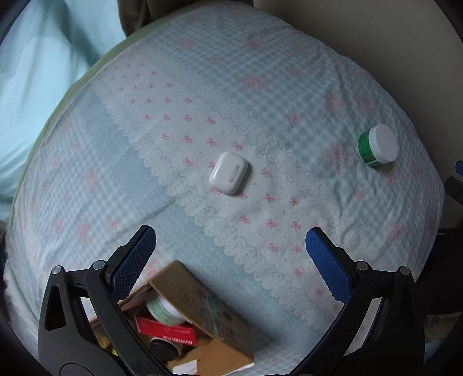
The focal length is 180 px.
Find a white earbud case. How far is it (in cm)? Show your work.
Position in the image: (229, 172)
Edges: (220, 191), (237, 154)
Size in the image = √((237 - 220)² + (191 - 154)²) = 41 px
Real size ≈ 6.1 cm
Distance = focal length · real size / size in the image = 180 · 6.1 / 41 = 26.8 cm
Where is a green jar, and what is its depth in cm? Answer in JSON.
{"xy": [376, 143], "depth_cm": 21.8}
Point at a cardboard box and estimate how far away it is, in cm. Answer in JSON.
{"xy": [202, 304], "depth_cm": 19.1}
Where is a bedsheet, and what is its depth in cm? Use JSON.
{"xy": [185, 86], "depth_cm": 29.3}
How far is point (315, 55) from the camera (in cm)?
31.8
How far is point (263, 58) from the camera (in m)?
0.314
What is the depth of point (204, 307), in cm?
18.4
